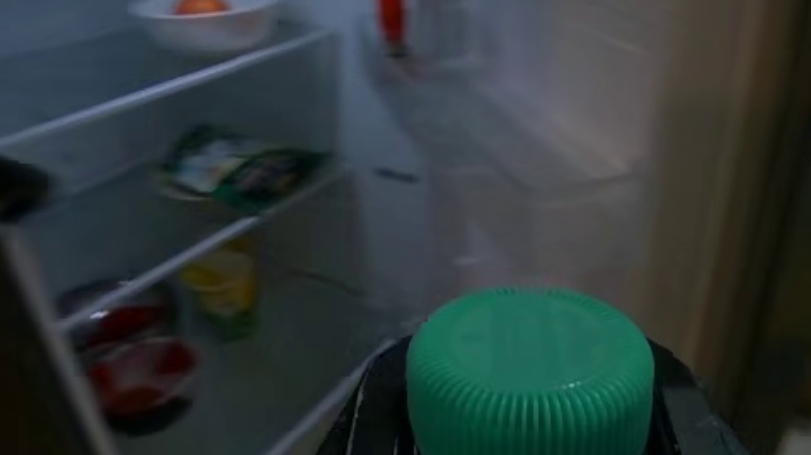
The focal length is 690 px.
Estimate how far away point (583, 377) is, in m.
0.071
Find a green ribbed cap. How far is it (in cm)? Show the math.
Location: (529, 380)
Endpoints: (409, 400), (650, 409)
Size in pixels = √((650 - 409)² + (409 - 400)²) = 241 px
Actual size ≈ 2.6 cm
Depth = focal length × actual size / size in pixels = 690 × 2.6 / 241 = 7.4 cm
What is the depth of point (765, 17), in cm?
29.0
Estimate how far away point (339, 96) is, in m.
0.842
